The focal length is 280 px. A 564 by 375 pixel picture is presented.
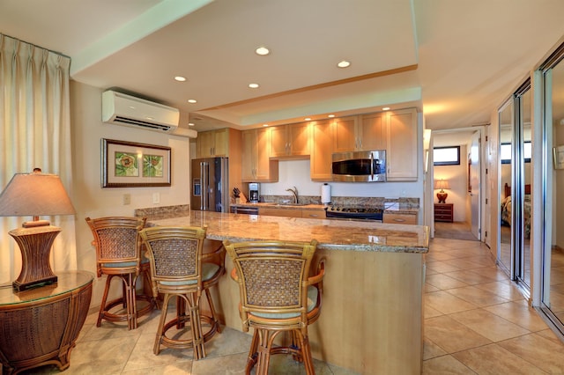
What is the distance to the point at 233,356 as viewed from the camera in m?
1.97

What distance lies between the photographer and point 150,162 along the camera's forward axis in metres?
3.20

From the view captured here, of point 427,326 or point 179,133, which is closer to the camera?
point 427,326

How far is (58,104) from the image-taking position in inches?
92.8

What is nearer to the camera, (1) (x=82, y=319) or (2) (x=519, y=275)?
(1) (x=82, y=319)

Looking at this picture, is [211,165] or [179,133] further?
[211,165]

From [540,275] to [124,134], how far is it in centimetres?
438

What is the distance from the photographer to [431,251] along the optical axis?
501 centimetres

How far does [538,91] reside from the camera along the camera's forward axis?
2602 mm

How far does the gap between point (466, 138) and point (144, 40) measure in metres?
7.81

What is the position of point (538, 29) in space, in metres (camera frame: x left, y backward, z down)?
(-1.94, -2.09, -1.20)

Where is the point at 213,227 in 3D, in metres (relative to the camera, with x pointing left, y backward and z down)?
(0.55, -2.23, 0.32)

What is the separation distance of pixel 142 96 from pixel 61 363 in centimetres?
247

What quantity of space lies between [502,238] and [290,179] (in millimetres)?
3395

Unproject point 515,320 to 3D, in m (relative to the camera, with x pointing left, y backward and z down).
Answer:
(-2.09, -2.48, 1.20)

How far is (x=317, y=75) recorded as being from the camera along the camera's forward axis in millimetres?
2480

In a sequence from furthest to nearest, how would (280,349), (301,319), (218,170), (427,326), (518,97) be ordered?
(218,170) > (518,97) > (427,326) > (280,349) > (301,319)

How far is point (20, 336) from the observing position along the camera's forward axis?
1661mm

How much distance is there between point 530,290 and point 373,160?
7.32ft

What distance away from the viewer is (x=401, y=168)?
155 inches

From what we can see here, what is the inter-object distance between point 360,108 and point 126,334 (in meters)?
3.68

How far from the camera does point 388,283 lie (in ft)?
5.56

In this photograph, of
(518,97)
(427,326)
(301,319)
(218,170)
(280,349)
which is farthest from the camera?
(218,170)
